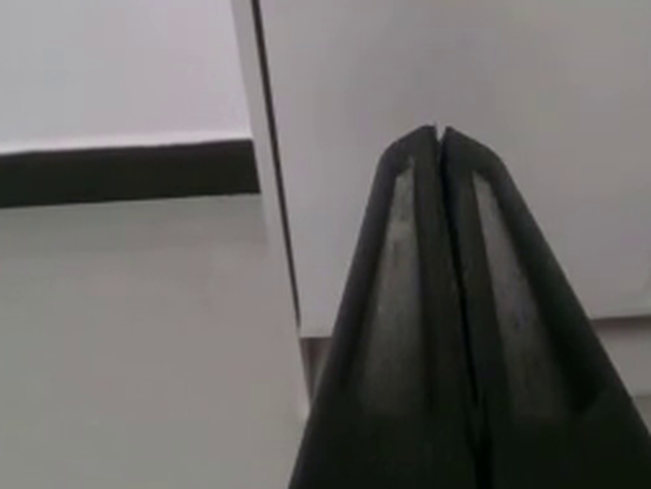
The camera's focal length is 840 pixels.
point x=227, y=420 z-depth: 0.619m.
point x=317, y=184 rearward offset from point x=253, y=19: 0.079m.
point x=24, y=351 depth: 0.656m.
